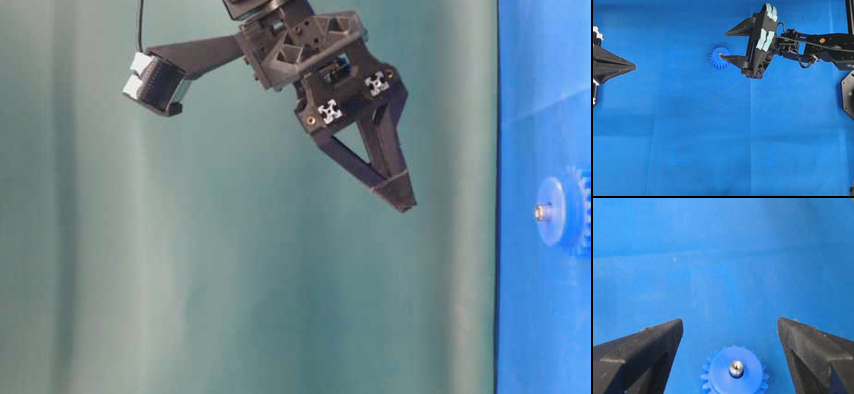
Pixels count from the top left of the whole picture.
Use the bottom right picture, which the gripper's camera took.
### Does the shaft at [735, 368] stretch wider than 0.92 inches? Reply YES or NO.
NO

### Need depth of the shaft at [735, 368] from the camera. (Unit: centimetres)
25.8 centimetres

